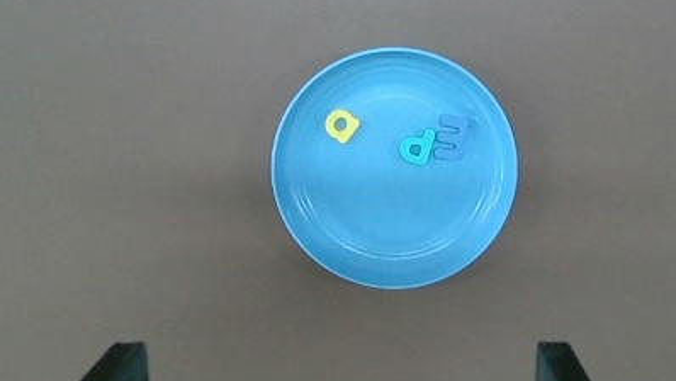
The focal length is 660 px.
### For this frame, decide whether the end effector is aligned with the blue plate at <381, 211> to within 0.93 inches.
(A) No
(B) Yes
A

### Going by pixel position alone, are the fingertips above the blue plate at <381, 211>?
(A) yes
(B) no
B

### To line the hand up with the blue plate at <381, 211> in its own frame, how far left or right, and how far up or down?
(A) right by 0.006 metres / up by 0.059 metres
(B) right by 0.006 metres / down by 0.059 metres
B

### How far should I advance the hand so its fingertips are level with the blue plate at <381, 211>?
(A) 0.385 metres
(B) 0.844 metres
A

